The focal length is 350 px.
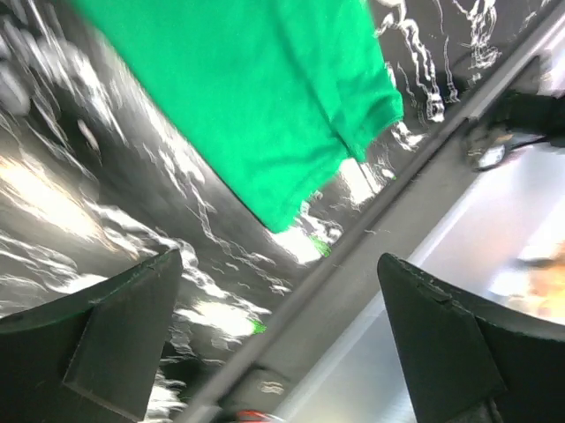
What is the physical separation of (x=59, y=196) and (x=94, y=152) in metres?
0.039

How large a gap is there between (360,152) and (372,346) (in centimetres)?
35.6

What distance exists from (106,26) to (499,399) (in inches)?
10.73

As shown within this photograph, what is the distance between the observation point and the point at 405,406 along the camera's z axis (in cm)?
73.7

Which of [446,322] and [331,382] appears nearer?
[446,322]

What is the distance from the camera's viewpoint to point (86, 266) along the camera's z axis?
27.0 cm

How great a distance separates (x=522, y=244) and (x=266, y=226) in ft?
2.341

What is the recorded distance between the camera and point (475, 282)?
70.7 cm

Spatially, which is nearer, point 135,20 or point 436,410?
point 436,410

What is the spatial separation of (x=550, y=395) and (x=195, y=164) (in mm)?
271

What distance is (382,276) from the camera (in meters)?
0.144

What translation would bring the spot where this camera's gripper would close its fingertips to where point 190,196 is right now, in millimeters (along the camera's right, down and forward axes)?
(-79, -35, 147)

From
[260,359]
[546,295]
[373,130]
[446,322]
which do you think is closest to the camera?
[446,322]

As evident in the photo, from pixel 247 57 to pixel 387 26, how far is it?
168mm

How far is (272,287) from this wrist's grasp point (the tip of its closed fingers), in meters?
0.250

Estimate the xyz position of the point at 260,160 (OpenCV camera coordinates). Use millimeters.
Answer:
(-21, -49, 315)

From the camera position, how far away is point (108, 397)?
0.087 metres

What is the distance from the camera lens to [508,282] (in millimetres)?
819

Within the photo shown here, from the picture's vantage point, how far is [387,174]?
433mm

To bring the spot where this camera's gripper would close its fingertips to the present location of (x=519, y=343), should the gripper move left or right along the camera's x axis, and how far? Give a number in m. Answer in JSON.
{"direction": "right", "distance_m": 0.045}

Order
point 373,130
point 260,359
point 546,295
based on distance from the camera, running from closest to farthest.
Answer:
point 373,130, point 260,359, point 546,295

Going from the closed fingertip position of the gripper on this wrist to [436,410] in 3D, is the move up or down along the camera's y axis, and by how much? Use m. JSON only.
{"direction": "down", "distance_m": 0.035}

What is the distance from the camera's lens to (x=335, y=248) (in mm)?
427

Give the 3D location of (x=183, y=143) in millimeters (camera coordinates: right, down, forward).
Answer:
(-81, -58, 277)

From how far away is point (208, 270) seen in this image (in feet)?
1.098

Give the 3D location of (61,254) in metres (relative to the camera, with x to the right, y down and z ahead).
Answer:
(-0.167, 0.030, 0.256)

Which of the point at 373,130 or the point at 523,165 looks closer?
the point at 373,130
